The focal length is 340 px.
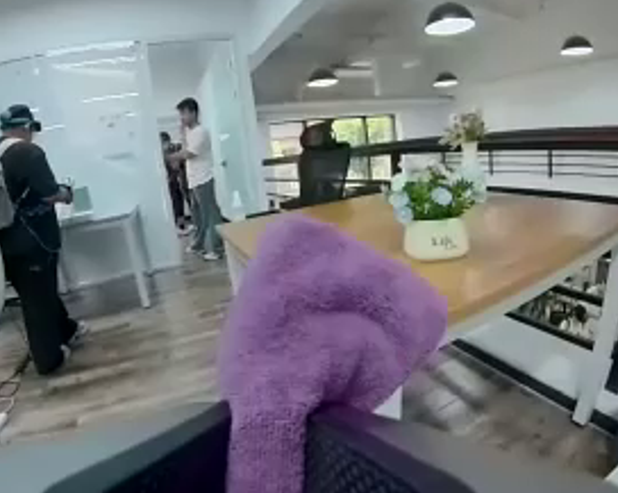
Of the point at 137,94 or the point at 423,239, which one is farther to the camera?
the point at 137,94

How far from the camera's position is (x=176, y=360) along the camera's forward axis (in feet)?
5.727

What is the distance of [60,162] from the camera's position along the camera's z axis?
9.237 ft

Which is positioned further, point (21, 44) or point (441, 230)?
point (21, 44)

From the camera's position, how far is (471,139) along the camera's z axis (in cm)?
109.6

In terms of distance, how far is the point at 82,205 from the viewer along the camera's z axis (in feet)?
9.423

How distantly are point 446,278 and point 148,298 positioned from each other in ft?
8.247

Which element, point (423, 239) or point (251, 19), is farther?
point (251, 19)

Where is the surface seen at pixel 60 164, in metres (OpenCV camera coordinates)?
(-2.445, -0.809, 2.821)

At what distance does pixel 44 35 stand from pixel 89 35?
19.15 inches

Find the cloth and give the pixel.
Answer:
[294, 398]

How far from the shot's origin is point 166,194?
11.023ft

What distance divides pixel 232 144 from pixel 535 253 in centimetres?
370.9

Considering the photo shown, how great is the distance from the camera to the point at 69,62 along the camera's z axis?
2688 mm

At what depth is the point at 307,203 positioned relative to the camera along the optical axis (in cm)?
224.3

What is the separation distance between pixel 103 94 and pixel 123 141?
1.777 feet

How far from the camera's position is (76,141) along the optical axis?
2.862 meters

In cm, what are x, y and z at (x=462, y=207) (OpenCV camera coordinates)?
(29.6, -7.3, 64.0)

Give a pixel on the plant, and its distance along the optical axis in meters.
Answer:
(437,207), 0.629 meters
